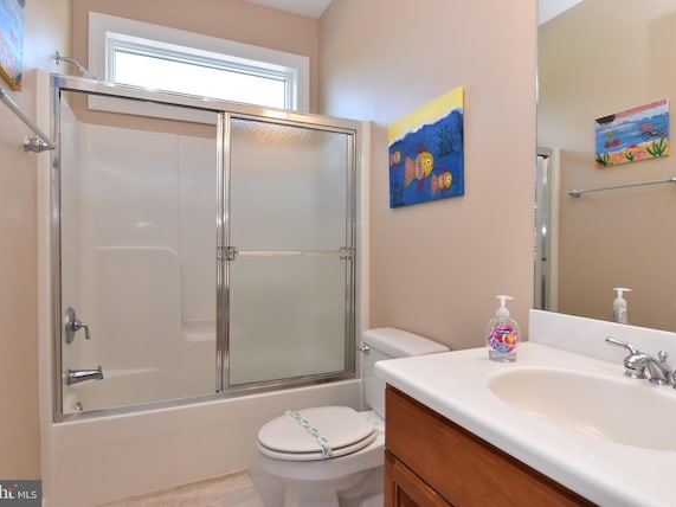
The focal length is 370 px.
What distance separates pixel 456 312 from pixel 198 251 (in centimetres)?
181

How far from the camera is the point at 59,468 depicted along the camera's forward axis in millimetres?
1573

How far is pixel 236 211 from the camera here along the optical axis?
1992mm

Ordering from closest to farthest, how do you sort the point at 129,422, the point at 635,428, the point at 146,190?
the point at 635,428
the point at 129,422
the point at 146,190

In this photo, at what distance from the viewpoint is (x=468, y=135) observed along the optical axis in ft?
4.65

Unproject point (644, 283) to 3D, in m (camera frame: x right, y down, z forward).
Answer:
(0.77, 0.08, 0.93)

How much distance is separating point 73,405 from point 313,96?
2.44m

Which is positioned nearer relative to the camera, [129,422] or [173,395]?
[129,422]

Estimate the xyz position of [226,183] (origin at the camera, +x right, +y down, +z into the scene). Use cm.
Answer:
(-58, -37, 196)

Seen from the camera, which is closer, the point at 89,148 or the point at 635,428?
the point at 635,428

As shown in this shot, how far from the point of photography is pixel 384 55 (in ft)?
6.46

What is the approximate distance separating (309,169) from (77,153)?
4.34ft

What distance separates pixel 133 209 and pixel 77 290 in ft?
2.02

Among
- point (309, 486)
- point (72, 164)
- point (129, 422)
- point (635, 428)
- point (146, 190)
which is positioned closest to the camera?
point (635, 428)

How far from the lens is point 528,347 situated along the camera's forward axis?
3.62 ft

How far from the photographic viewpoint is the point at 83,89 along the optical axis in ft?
5.36

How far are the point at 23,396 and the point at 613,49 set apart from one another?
2193 millimetres

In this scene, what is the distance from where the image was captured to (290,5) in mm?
2690

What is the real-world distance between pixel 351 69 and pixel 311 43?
28.4 inches

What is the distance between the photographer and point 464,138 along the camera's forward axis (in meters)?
1.43

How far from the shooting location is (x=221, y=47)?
8.45 ft

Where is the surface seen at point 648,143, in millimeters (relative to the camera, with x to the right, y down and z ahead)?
(768, -271, 922)
